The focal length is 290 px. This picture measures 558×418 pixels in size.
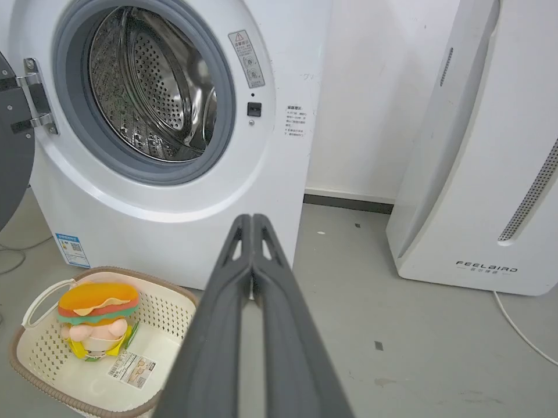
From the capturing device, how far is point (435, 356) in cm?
67.0

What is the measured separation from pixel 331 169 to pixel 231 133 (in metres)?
0.60

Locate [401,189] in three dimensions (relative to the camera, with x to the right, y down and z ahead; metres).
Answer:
(0.360, -0.058, 0.888)

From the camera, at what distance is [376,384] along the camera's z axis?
60.5 centimetres

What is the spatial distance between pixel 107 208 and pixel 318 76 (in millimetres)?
507

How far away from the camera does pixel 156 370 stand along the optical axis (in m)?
0.56

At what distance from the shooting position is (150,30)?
0.73m

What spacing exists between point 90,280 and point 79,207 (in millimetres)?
169

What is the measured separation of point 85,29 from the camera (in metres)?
0.44

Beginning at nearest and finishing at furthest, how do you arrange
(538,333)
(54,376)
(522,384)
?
1. (54,376)
2. (522,384)
3. (538,333)

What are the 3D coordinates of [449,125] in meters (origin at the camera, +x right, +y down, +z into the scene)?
(0.356, -0.176, 0.636)

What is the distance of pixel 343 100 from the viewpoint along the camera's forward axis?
90.3 centimetres

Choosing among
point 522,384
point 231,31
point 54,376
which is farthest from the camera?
point 522,384

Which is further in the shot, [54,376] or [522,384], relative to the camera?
[522,384]

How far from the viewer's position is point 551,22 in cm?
47.2

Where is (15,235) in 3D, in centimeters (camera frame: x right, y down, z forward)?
(-88.2, 9.0, 85.0)

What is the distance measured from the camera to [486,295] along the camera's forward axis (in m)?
0.83

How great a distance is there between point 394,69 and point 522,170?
16.78 inches

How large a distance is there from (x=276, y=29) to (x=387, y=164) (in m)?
0.72

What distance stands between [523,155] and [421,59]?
39.4cm

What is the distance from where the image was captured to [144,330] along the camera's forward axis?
0.62 meters

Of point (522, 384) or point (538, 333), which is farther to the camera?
point (538, 333)

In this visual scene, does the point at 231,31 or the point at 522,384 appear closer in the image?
the point at 231,31
